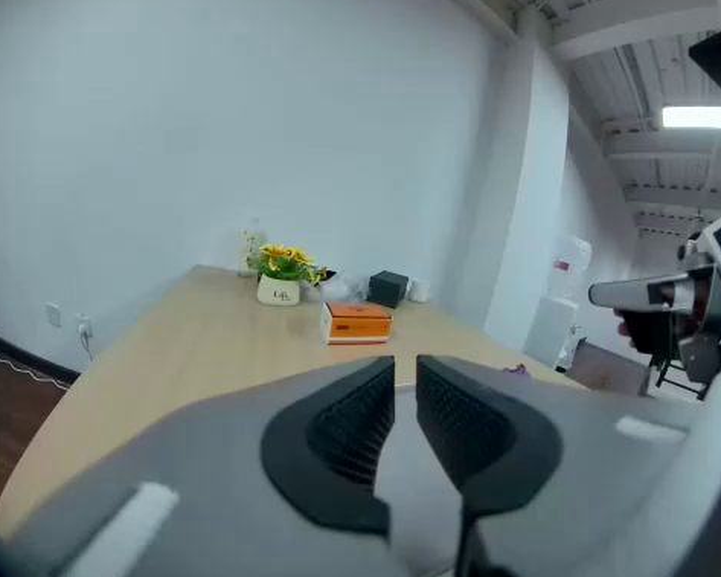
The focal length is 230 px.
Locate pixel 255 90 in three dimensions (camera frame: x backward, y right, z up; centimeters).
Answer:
(-67.1, -44.2, 72.3)

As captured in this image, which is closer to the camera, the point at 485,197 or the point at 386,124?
the point at 386,124

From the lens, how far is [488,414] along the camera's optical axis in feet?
0.216

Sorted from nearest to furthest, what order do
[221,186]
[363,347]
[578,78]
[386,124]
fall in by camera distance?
[363,347] → [221,186] → [386,124] → [578,78]

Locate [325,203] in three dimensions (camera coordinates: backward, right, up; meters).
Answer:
(-0.919, -0.153, 0.346)

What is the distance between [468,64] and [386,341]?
1569 mm

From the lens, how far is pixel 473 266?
123.1 cm

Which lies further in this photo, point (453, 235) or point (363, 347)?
point (453, 235)

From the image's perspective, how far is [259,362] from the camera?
425 millimetres

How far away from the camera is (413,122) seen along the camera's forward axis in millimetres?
914

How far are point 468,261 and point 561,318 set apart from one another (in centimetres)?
92.4

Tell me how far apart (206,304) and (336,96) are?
0.901 metres

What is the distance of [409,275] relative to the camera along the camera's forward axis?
1165mm

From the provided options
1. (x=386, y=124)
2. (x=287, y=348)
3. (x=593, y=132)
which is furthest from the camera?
(x=593, y=132)

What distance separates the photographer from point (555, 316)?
4.450 ft

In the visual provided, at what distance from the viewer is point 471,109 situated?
98.2cm

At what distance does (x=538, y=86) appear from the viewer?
2.686 ft

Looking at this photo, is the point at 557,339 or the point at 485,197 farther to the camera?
the point at 557,339

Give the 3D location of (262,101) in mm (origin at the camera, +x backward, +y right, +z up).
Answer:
(-697, -409, 688)

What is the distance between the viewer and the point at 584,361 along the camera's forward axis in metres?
2.336

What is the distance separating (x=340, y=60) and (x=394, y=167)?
21.52 inches

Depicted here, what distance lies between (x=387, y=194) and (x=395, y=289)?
0.454 m

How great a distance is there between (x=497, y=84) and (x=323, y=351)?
1.803m
